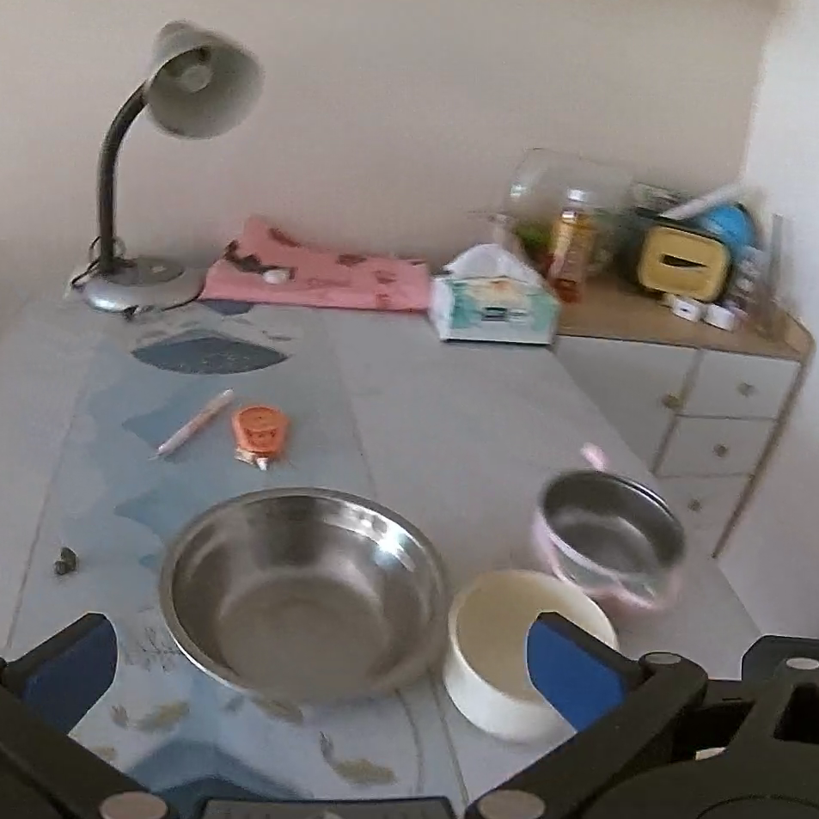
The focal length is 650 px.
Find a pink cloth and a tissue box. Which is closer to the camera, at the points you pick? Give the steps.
Pink cloth: at (322, 278), depth ≈ 98.4 cm
Tissue box: at (480, 309), depth ≈ 81.4 cm
Depths: 81.4 < 98.4
Closer: tissue box
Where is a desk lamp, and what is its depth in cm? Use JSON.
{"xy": [203, 80], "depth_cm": 66.2}
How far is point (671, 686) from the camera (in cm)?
8.2
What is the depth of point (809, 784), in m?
0.052
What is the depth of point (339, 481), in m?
0.581
